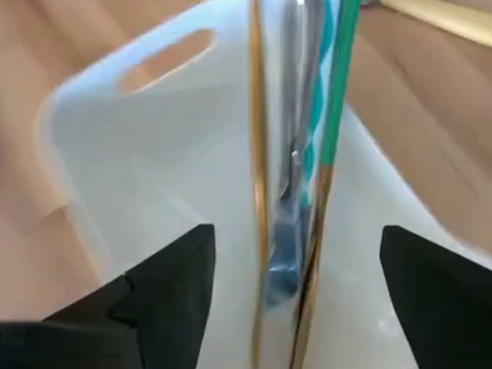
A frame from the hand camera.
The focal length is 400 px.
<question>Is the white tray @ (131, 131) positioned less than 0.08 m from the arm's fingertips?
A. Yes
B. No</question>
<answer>B.</answer>
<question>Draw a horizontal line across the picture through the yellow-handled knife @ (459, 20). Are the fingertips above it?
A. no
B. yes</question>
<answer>A.</answer>
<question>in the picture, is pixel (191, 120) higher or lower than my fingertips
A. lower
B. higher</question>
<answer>B.</answer>
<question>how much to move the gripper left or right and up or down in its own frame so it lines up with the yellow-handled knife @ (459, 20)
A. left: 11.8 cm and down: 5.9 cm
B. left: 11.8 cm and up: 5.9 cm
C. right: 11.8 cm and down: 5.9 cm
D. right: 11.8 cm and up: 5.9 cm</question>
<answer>D.</answer>
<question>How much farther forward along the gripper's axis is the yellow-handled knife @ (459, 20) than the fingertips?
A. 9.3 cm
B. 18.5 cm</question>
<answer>B.</answer>
